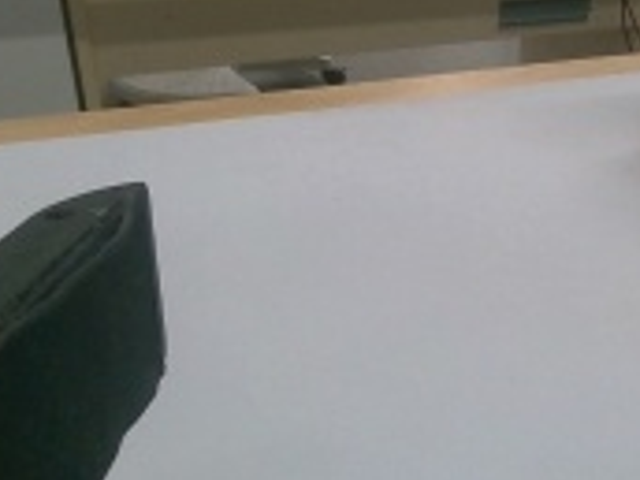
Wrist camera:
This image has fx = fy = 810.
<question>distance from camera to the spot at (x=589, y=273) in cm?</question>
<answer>29.4</answer>
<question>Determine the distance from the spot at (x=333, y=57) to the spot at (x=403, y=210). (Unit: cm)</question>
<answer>124.5</answer>
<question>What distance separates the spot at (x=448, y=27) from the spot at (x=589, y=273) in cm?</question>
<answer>135.3</answer>
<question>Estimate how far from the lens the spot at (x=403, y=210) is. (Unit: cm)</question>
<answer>34.5</answer>
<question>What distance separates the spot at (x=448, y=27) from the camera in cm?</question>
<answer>156.5</answer>
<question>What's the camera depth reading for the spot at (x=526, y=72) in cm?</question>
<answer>54.9</answer>
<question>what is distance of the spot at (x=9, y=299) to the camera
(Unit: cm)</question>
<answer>7.3</answer>
